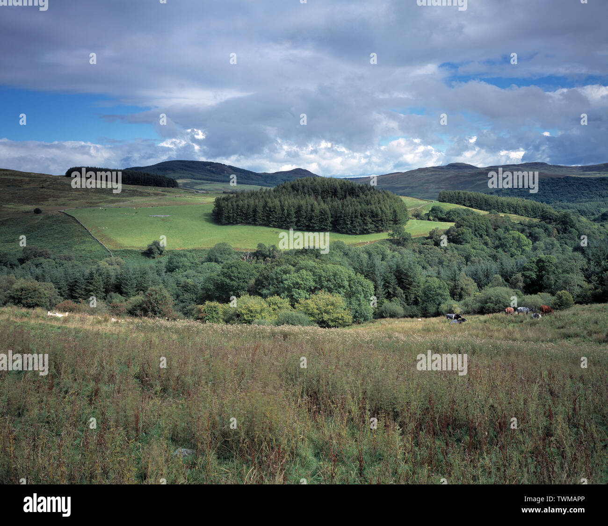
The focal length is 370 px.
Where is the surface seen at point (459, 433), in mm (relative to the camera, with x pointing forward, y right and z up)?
(4945, 2056, -2258)

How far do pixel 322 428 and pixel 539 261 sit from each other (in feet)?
239

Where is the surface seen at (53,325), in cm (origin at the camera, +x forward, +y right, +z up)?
(1162, -781, -194)

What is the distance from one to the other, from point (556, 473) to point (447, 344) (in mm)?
8606

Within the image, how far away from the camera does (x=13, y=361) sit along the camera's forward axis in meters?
6.84

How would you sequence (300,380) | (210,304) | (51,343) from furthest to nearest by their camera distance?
(210,304), (51,343), (300,380)

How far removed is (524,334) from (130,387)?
24.1 m

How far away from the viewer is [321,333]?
12820 millimetres

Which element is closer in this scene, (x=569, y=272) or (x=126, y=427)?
(x=126, y=427)

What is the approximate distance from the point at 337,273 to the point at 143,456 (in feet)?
151

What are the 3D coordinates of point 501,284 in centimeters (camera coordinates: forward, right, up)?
(7681, 4070, -453)

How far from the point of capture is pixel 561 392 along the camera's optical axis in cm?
606

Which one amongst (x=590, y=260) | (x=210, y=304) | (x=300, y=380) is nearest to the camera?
(x=300, y=380)

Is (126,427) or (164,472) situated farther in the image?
(126,427)

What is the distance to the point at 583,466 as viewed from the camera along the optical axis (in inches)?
150

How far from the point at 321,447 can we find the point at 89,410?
3.17m

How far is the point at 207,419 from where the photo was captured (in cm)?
446

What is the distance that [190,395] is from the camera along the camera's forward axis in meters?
5.68

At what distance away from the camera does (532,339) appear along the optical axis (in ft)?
71.1

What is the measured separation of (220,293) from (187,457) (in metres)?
54.2

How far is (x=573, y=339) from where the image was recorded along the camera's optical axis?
69.2 feet

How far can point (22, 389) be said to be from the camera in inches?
213
